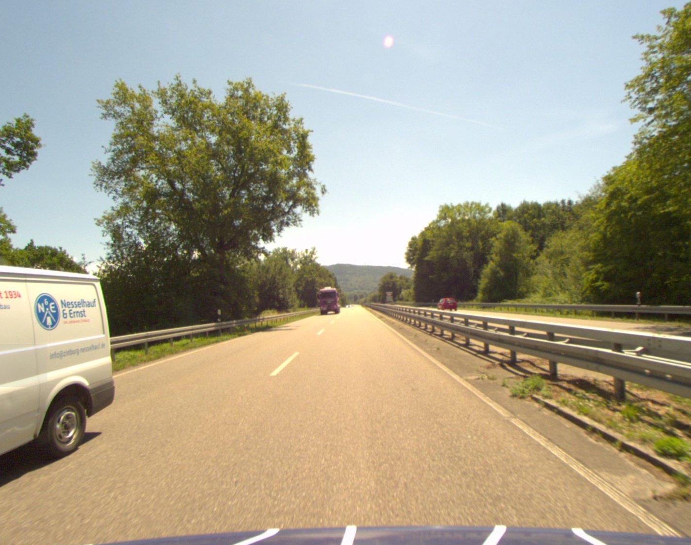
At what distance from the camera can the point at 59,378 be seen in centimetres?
450

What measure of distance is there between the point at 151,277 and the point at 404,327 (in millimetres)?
14201

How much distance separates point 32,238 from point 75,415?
5899 centimetres

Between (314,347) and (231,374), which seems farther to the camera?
(314,347)

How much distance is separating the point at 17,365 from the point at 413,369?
771 cm

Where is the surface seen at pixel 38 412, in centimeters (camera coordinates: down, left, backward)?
(135, 292, -416)

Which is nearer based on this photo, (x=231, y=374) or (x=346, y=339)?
(x=231, y=374)

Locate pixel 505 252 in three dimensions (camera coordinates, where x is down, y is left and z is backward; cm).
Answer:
(-236, -1990, -5477)

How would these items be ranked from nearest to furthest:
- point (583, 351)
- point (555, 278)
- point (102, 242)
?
point (583, 351) → point (102, 242) → point (555, 278)

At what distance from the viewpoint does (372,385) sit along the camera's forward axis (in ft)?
27.6

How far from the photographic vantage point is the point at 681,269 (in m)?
20.6

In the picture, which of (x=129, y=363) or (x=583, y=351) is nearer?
(x=583, y=351)

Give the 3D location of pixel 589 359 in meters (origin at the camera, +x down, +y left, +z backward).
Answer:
(1.40, -3.90, -6.89)

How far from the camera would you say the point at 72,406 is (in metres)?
5.05

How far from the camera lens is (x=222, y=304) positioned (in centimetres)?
2692

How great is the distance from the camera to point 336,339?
61.1 feet

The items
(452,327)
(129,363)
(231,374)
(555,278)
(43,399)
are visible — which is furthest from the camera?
(555,278)

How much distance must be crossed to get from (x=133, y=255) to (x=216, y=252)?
5300 millimetres

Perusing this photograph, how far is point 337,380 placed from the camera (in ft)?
29.5

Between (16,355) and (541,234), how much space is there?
83.6 metres

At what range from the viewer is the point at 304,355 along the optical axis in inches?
537

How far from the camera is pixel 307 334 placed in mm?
22407

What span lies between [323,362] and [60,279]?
167 feet
